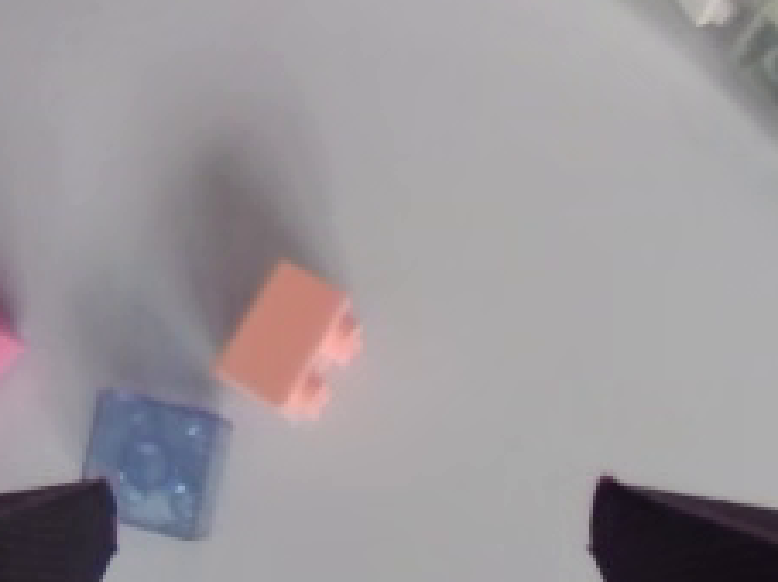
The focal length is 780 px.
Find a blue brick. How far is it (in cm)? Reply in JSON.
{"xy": [155, 463], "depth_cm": 18.1}
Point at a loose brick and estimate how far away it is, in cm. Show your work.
Location: (293, 337)
Endpoints: (261, 397), (329, 282)
Size in pixels = sqrt((329 - 261)**2 + (397 - 282)**2) = 134 px
Actual size ~ 3.1 cm
Depth = focal length * actual size / size in pixels = 780 * 3.1 / 134 = 18.0 cm
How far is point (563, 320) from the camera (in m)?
0.209
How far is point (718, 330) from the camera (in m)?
0.207
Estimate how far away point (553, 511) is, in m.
0.196
